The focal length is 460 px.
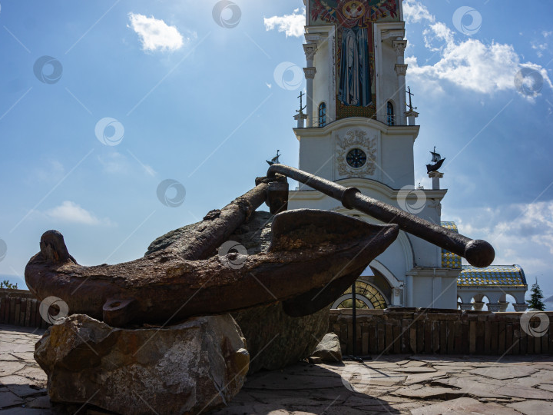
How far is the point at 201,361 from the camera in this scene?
8.11 feet

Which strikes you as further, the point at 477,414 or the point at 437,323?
the point at 437,323

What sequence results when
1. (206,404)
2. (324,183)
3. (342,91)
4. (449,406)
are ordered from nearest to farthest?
1. (206,404)
2. (449,406)
3. (324,183)
4. (342,91)

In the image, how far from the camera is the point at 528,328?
239 inches

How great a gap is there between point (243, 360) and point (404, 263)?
47.4 feet

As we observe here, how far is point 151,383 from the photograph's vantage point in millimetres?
2383

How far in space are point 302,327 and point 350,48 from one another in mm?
16545

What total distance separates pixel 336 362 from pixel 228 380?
8.72 ft

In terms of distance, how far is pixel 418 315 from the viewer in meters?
6.16

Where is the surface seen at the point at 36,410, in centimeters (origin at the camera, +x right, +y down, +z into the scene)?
(-135, 114, 261)

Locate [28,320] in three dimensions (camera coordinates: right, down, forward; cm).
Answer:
(-373, 170, 699)

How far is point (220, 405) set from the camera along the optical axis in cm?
253

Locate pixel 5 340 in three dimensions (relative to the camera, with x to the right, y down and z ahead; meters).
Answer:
(-3.09, 1.52, 5.29)

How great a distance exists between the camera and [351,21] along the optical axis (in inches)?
761

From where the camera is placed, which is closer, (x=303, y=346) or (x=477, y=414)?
(x=477, y=414)

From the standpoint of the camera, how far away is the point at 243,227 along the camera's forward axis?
15.4ft

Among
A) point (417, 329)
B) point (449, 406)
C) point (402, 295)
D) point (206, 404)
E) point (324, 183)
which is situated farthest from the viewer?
point (402, 295)

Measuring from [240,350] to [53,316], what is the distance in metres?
1.37

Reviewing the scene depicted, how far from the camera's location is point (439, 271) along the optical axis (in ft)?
53.3

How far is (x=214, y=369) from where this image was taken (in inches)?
99.4

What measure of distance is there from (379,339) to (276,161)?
43.6 ft

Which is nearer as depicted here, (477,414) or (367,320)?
(477,414)

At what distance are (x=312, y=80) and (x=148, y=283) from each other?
1809cm
